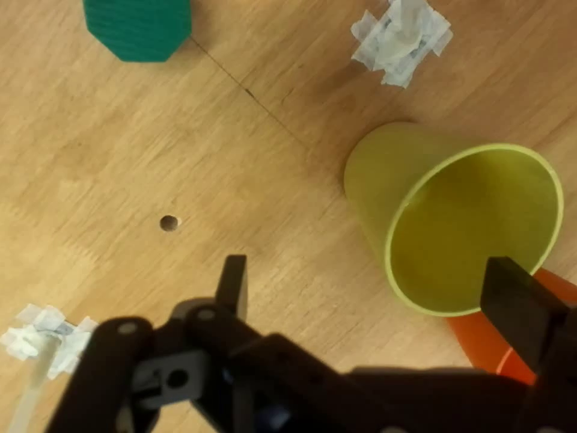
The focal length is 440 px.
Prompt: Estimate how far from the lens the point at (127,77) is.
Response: 20.3 cm.

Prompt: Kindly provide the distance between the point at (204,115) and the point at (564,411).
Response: 18.7 cm.

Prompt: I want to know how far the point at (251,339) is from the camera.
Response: 10.0 cm.

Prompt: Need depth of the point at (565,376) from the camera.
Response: 8.6 cm.

